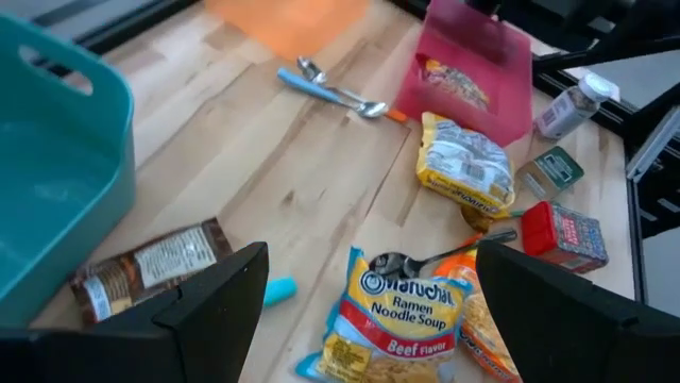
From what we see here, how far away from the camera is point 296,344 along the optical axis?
303 mm

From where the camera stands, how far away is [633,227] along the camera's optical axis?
518mm

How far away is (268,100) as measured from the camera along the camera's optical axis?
1.437ft

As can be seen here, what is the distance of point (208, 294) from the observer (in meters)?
0.07

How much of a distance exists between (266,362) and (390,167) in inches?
10.35

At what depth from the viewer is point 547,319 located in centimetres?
7.5

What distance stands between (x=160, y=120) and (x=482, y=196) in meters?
0.38

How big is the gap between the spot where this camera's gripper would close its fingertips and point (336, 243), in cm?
25.7

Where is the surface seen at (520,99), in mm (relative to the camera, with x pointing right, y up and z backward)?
(266, 143, -514)

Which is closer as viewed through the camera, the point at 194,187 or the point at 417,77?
the point at 194,187

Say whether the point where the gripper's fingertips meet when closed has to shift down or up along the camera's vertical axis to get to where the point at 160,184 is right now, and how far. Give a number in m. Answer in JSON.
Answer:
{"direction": "up", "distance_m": 0.029}

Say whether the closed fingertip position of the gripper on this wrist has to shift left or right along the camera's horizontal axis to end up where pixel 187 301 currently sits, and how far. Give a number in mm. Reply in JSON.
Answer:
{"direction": "left", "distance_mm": 41}

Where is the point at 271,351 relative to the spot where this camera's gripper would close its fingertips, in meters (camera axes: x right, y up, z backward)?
(-0.071, -0.115, -0.184)

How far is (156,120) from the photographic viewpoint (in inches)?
14.84

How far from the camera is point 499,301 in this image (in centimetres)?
9.3

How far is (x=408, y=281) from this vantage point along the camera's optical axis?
0.947ft

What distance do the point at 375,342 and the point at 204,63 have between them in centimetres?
38.7

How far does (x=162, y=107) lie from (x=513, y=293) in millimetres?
408

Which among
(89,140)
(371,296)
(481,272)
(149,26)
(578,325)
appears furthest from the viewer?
(149,26)

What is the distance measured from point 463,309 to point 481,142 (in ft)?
0.75

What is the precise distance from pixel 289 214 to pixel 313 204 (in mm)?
30

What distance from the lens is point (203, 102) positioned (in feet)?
1.33

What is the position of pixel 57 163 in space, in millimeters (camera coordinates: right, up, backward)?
(-267, 29, -319)

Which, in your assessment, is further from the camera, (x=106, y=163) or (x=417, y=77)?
(x=417, y=77)

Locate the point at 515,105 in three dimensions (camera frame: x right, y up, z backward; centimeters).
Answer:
(25.9, 13.3, -51.3)

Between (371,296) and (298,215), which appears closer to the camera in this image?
(371,296)

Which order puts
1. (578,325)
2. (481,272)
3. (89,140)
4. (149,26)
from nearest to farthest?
(578,325) < (481,272) < (89,140) < (149,26)
